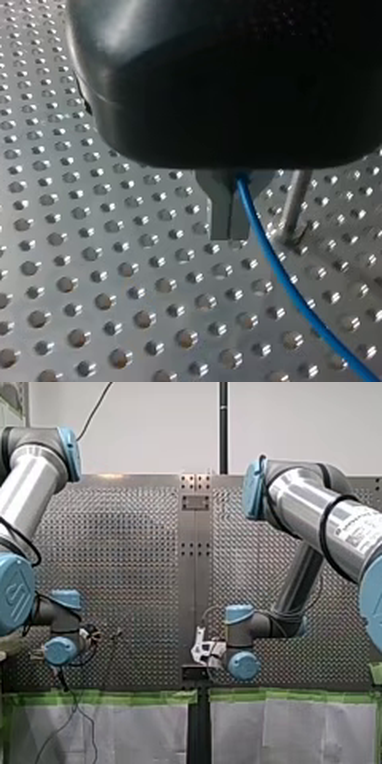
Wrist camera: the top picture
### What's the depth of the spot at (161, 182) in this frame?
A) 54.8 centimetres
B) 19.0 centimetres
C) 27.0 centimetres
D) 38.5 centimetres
C

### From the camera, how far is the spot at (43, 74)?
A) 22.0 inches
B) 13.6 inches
B

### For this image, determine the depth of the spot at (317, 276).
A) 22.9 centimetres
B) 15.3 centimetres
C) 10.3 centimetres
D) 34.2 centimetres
A

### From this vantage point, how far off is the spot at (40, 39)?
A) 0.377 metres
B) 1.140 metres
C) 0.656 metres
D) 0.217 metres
A

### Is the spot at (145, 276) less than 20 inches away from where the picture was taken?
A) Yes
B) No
A

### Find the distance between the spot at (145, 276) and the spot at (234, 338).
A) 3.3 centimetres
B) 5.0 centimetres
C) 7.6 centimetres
B

